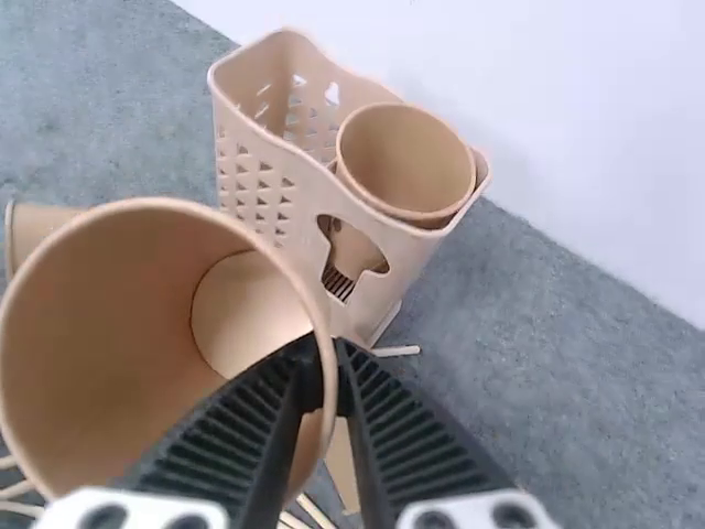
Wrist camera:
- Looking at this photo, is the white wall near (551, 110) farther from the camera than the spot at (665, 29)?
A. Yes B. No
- A
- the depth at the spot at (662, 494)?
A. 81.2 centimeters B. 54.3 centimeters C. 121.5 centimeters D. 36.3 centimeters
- D
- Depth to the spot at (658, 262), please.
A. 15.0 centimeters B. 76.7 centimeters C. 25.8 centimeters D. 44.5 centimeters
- D
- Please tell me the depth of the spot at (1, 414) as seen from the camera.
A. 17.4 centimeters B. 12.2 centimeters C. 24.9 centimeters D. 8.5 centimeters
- B
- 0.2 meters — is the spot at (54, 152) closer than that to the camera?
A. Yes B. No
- B
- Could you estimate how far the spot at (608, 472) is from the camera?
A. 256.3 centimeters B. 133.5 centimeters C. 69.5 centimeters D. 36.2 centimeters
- D
